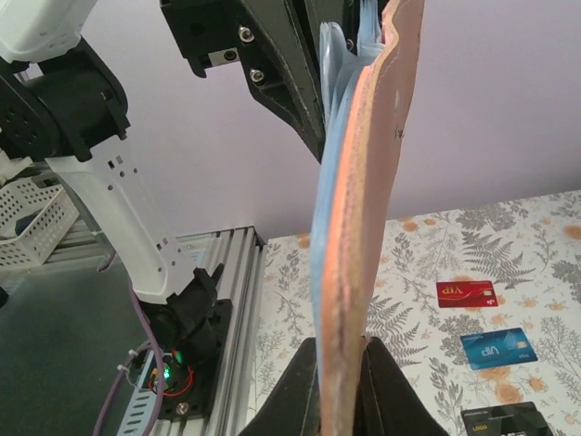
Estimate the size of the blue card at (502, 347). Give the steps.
Actual span ≈ 8.3 cm
Endpoints: (466, 353), (529, 344)
Apparent span = sqrt((529 - 466)^2 + (353 - 344)^2) = 64 px
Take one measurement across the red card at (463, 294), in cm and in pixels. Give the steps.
Actual span ≈ 8.5 cm
Endpoints: (437, 295), (495, 293)
Apparent span = sqrt((495 - 437)^2 + (295 - 293)^2) = 58 px
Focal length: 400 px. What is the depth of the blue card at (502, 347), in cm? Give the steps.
Distance = focal length * actual span / apparent span = 400 * 8.3 / 64 = 51.9 cm
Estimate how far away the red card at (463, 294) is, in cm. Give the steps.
Distance = focal length * actual span / apparent span = 400 * 8.5 / 58 = 58.6 cm
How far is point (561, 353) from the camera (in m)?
0.504
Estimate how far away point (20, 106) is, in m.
0.325
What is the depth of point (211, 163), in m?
0.755
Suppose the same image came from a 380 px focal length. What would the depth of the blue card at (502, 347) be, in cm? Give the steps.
Distance = focal length * actual span / apparent span = 380 * 8.3 / 64 = 49.3 cm
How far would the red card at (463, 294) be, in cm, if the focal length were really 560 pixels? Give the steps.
Distance = focal length * actual span / apparent span = 560 * 8.5 / 58 = 82.1 cm
